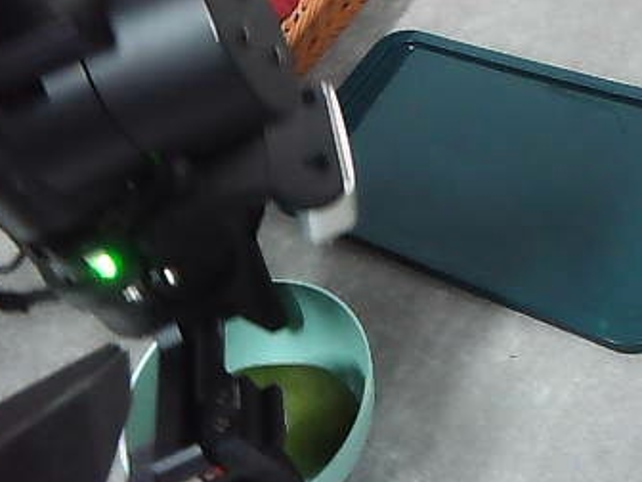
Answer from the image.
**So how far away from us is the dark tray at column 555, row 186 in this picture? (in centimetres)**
48.1

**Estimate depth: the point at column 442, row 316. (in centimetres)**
46.4

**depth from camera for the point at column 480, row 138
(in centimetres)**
52.0

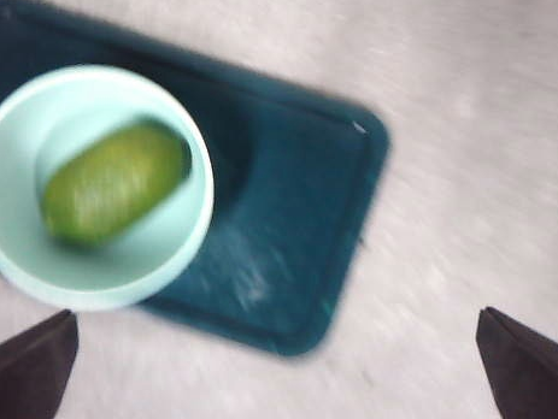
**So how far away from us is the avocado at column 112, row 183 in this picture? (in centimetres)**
28.2

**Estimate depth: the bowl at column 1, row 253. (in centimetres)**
27.4

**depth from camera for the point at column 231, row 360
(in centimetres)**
33.8

